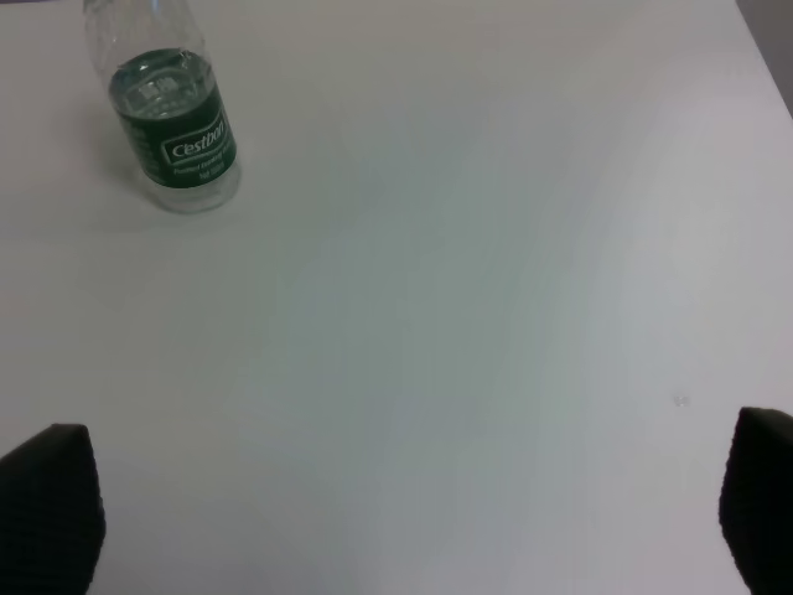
How far is the bottle @ x=167, y=118 from the end of the gripper fingers? -> That's about 0.338 meters.
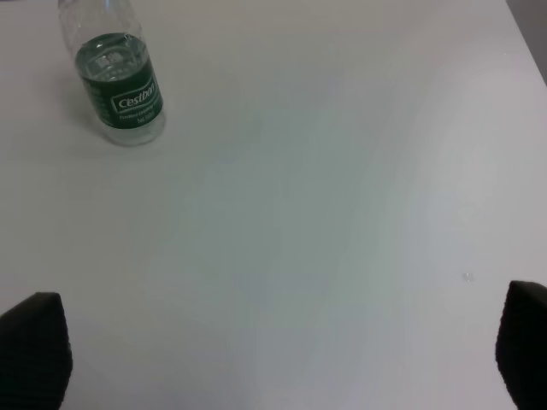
How far is the bottle @ x=115, y=81 from the end of the gripper fingers? -> That's about 0.338 meters.
